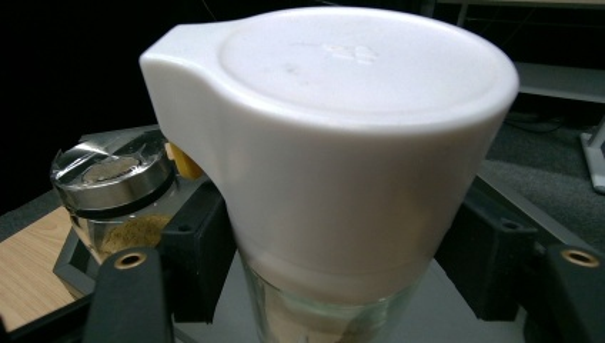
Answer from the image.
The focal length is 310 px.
(1) How far does the surface at [157, 163] lie from the point of view of this shot?
A. 15.1 centimetres B. 10.7 centimetres
Solution: A.
(2) Camera-to-surface at [470, 313] range?
A. 19.2 centimetres B. 13.3 centimetres
Solution: A.
(3) Let me know the depth of the surface at [144, 183].
A. 14.7 centimetres B. 6.7 centimetres C. 3.1 centimetres
Solution: A.
